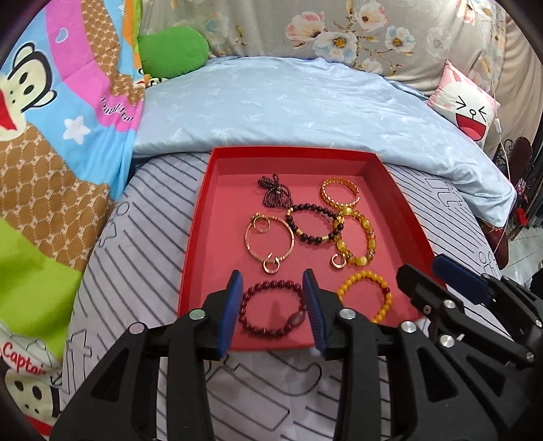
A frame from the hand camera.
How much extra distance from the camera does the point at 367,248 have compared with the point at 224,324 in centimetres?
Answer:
15.3 cm
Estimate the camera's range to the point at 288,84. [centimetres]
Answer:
51.4 cm
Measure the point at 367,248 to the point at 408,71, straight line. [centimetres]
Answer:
111.7 cm
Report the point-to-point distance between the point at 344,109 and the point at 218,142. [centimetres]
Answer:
30.7 cm
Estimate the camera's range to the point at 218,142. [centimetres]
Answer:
30.7 cm
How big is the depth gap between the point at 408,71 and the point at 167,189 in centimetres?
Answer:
42.1 cm
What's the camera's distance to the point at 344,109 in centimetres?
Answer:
41.7 cm
